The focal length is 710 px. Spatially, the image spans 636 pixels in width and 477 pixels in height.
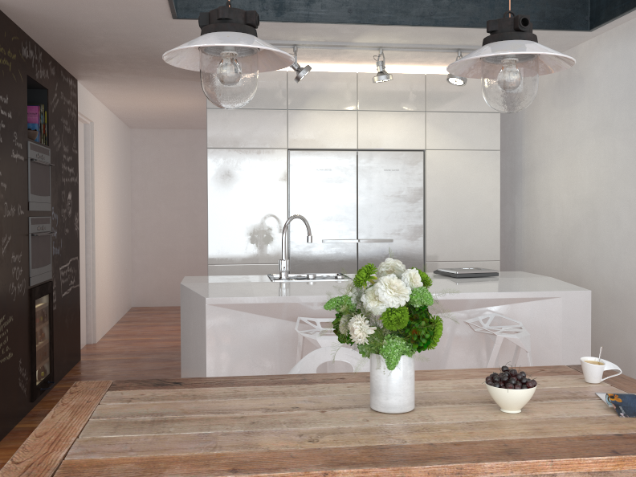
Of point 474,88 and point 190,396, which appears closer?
point 190,396

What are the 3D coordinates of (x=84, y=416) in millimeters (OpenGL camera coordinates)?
(-663, -506, -2030)

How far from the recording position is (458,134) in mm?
5830

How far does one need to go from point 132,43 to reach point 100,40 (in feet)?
0.70

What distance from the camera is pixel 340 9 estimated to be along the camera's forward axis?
444cm

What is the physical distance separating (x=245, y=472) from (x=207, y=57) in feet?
3.58

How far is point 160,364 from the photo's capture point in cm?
622

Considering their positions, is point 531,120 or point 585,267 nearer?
point 585,267

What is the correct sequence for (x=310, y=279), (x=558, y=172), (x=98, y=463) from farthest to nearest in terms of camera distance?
(x=558, y=172), (x=310, y=279), (x=98, y=463)

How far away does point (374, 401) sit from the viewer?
81.3 inches

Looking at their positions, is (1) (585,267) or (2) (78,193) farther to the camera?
(2) (78,193)

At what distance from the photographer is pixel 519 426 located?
1924 mm

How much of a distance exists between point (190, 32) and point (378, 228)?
215 cm

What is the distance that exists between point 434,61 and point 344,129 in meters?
0.89

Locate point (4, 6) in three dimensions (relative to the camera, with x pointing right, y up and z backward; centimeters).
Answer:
(-181, 133, -408)

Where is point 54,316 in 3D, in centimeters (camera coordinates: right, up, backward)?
(-201, -60, -543)

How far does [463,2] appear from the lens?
4.54 metres

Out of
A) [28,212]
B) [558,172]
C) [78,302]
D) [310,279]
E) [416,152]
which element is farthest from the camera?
[78,302]

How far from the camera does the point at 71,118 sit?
6.06 m

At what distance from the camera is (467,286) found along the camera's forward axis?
4.11m

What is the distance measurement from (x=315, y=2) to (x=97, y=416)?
10.4ft

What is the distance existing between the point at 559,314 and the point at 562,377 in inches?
61.2

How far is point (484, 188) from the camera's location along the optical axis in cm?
587
